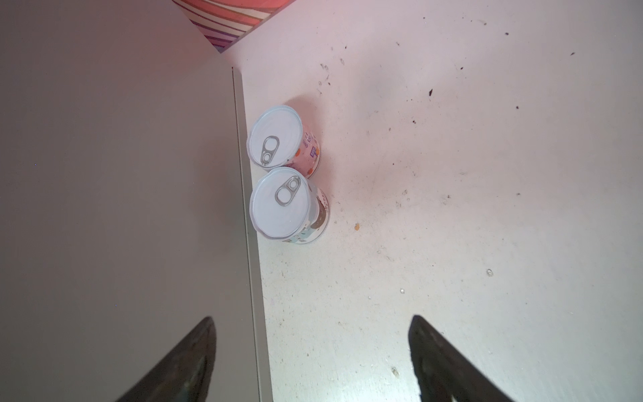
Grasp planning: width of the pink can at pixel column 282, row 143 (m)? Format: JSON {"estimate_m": 0.09}
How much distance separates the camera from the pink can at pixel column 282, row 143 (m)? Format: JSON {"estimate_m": 0.26}
